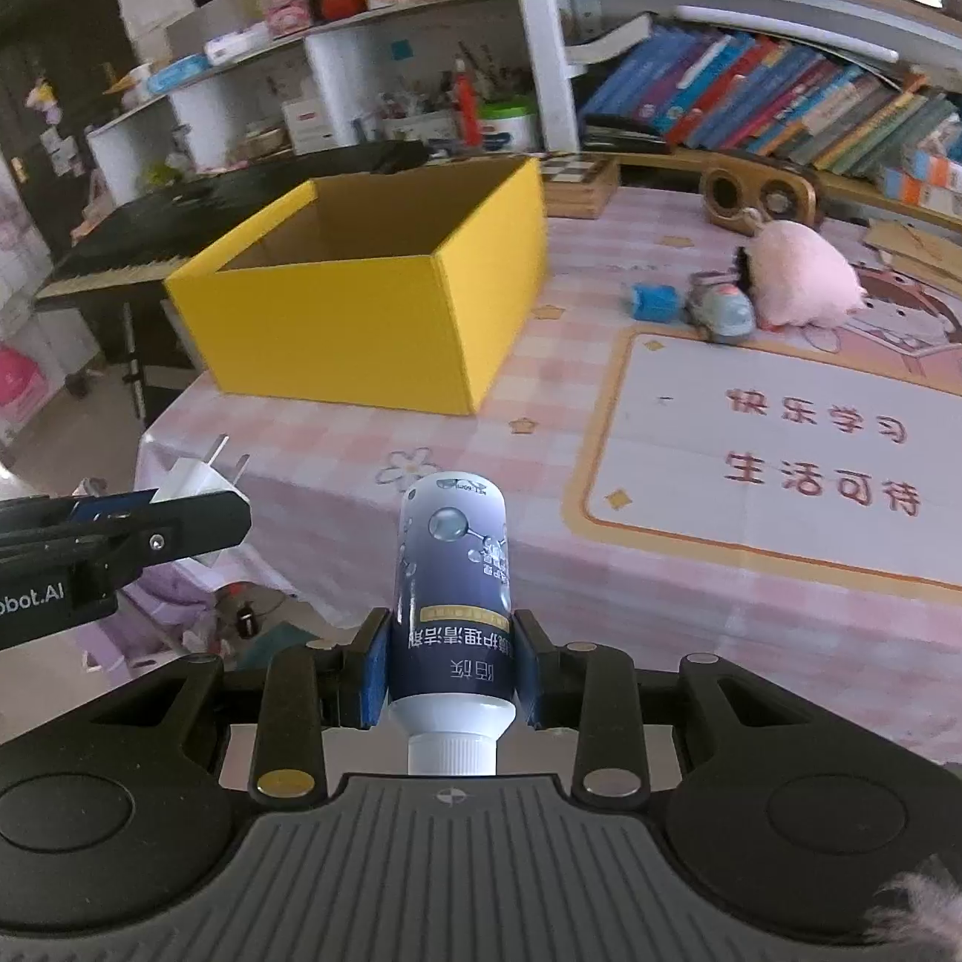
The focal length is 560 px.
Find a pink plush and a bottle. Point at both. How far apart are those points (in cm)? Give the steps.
Pink plush: pixel (804, 283), depth ≈ 32.8 cm
Bottle: pixel (450, 632), depth ≈ 12.2 cm
Difference in the image plane ≈ 32.2 cm
Depth difference = 32.8 - 12.2 = 20.6 cm
Distance = √(difference in the image plane² + depth difference²) = √(32.2² + 20.6²) = 38.2 cm
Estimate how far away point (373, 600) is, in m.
0.436
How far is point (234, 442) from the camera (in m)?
0.406
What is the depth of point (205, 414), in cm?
44.0
